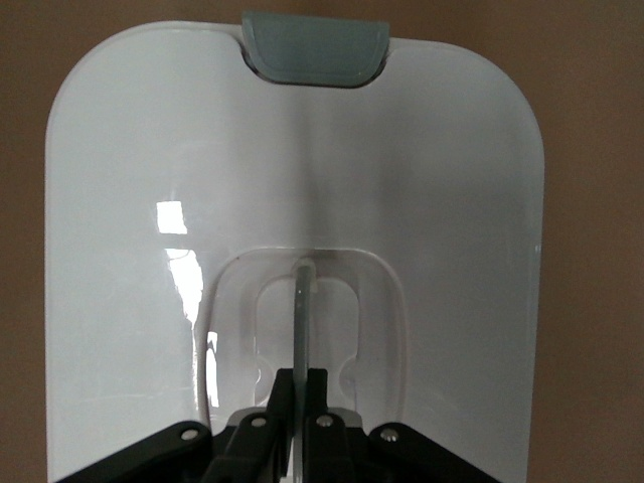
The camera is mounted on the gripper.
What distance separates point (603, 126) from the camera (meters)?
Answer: around 0.334 m
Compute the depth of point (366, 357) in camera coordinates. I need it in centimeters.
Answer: around 20.7 cm
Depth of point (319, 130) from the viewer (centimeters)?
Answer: around 19.2 cm
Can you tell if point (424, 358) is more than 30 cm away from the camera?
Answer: no
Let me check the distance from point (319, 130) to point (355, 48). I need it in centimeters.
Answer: around 4.1 cm
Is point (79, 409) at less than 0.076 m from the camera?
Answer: no
